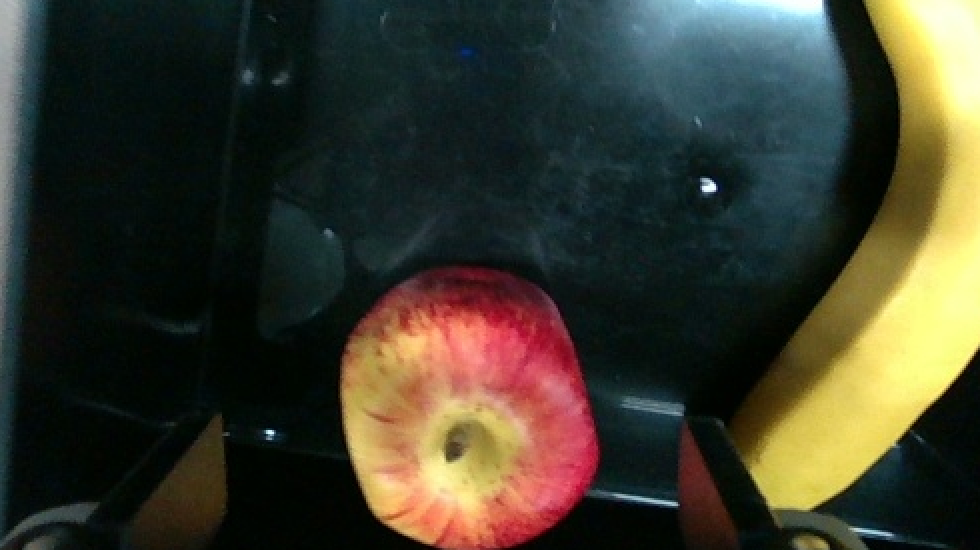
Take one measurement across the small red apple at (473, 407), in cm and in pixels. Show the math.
True size ≈ 6.0 cm
Edges: (346, 442), (581, 378)
Size in pixels = √((581 − 346)² + (442 − 378)²) = 244 px
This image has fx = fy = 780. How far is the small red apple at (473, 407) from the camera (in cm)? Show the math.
Depth = focal length × true size / size in pixels = 780 × 6.0 / 244 = 19.2 cm
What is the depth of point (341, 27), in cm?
23.5
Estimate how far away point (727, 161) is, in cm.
24.5
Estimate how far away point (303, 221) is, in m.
0.245
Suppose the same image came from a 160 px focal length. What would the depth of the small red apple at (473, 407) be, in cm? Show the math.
Depth = focal length × true size / size in pixels = 160 × 6.0 / 244 = 3.9 cm
